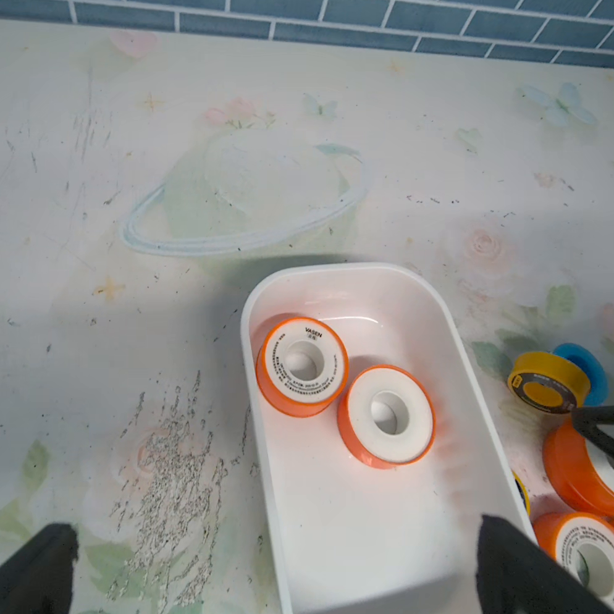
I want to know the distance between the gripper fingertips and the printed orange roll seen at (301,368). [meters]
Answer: 0.244
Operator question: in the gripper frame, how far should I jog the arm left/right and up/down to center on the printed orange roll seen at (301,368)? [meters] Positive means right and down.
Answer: (0.022, 0.120)
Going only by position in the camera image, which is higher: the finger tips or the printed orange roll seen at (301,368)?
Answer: the printed orange roll seen at (301,368)
